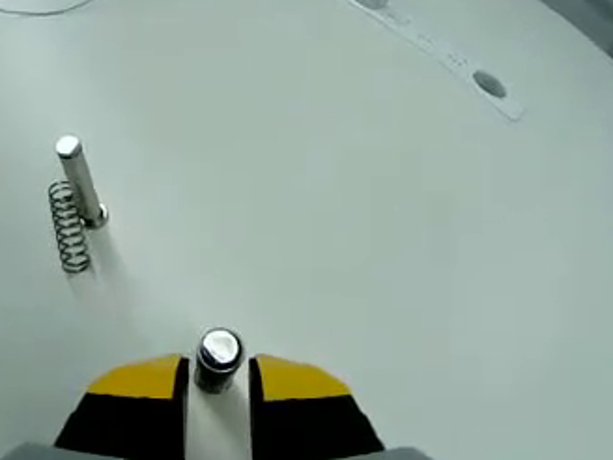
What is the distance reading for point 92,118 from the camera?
0.228 metres

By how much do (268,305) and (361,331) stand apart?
49mm

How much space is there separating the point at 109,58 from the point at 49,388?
0.251 meters

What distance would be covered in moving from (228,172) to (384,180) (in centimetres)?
10.0

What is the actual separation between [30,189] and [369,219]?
20.3 centimetres

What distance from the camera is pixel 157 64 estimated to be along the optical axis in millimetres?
271

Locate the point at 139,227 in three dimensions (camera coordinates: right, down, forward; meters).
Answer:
(-0.088, 0.000, 0.196)

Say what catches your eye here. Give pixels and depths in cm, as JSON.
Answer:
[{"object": "sprung pin", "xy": [217, 356], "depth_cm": 11.7}]

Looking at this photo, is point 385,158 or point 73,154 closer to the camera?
point 73,154

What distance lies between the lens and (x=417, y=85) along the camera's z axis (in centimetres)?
32.5

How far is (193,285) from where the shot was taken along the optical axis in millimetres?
188

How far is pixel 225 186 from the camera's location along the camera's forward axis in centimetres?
22.3

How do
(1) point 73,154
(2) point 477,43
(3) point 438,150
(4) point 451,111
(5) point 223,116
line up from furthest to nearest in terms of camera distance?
(2) point 477,43, (4) point 451,111, (3) point 438,150, (5) point 223,116, (1) point 73,154

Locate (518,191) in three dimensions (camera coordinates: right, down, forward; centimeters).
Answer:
(17.1, -2.3, 28.1)

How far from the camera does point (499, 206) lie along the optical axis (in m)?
0.266

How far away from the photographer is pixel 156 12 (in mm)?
315

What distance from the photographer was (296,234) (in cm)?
21.7

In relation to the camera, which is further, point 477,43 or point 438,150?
point 477,43
